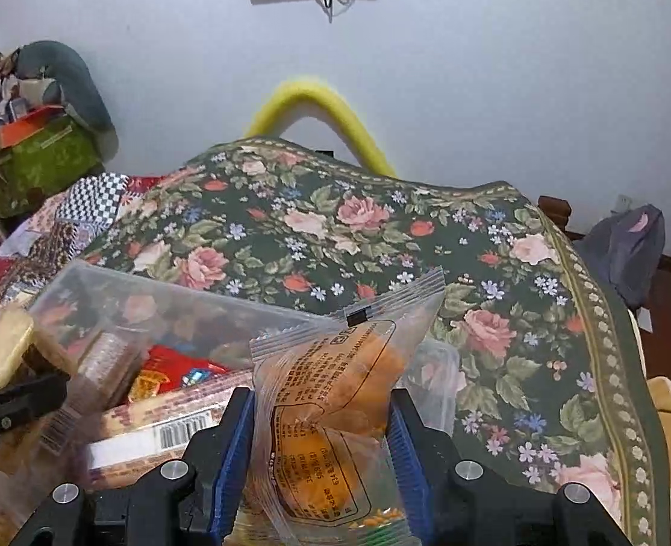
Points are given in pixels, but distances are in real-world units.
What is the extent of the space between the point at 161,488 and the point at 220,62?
1.39 m

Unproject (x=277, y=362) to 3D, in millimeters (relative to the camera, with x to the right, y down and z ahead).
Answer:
(-19, 29, 117)

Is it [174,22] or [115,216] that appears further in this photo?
[174,22]

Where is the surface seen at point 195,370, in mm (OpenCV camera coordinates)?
(-84, 58, 207)

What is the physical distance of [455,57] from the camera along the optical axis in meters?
1.01

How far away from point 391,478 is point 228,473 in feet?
0.20

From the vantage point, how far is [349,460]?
10.6 cm

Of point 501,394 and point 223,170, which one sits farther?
point 223,170

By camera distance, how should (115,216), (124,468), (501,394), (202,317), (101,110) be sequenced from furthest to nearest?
(101,110) → (115,216) → (501,394) → (202,317) → (124,468)

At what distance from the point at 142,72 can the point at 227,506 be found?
1.57 meters

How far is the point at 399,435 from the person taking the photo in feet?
0.31

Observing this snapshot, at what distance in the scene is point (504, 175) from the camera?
1238mm

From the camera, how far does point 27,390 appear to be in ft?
0.36

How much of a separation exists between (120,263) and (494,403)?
14.80 inches

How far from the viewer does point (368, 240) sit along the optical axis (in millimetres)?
420

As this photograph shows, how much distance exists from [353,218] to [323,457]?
36.8 centimetres

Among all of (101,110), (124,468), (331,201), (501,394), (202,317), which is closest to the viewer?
(124,468)

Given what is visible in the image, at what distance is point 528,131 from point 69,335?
4.437ft

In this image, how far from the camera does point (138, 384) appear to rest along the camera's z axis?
20.1 cm

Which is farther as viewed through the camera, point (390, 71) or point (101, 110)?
point (101, 110)

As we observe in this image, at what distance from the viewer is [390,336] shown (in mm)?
121

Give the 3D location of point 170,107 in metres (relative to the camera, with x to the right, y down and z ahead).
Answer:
(-0.634, -0.667, 1.267)

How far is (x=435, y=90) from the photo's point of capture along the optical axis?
109.9 centimetres
